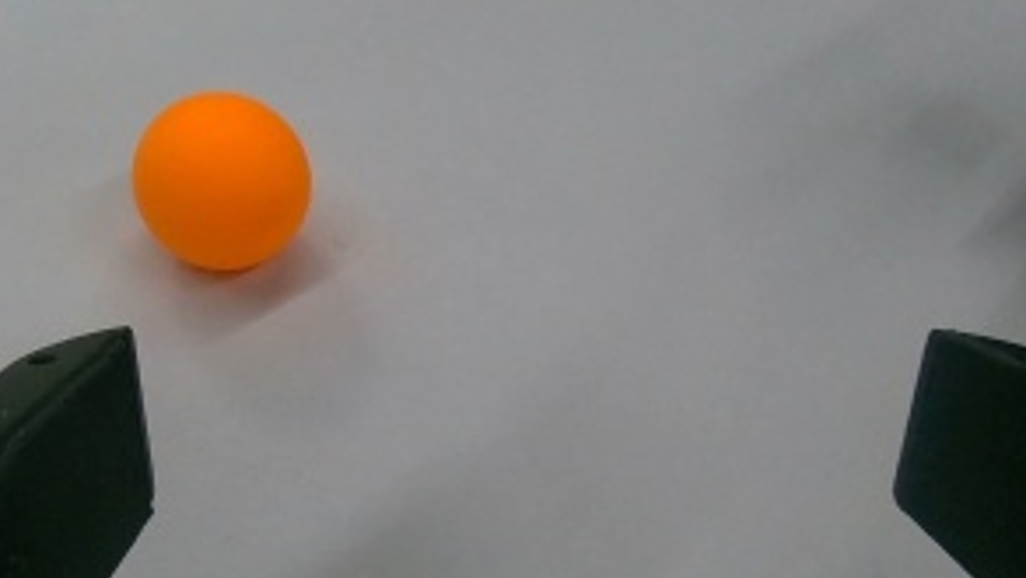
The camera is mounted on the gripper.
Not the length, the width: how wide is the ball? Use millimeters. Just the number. 38
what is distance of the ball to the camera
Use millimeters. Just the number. 164
